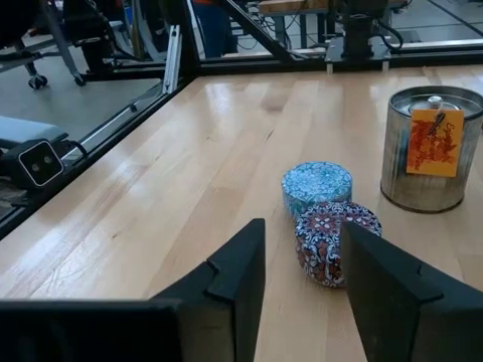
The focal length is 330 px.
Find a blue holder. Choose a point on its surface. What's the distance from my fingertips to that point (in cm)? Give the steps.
Where the fingertips would meet: pixel (309, 236), depth ≈ 10.9 cm
Blue holder: pixel (318, 188), depth ≈ 27.6 cm
Forward = object depth − fingertip depth = 27.6 − 10.9 = 16.7 cm
Right of the fingertips ≈ 2.4 cm
Down from the fingertips ≈ -1.2 cm
Total distance = √(forward² + right² + down²) = √(16.7² + 2.4² + (-1.2)²) = 16.9 cm
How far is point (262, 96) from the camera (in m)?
0.59
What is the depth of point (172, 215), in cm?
32.9
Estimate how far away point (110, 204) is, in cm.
35.6
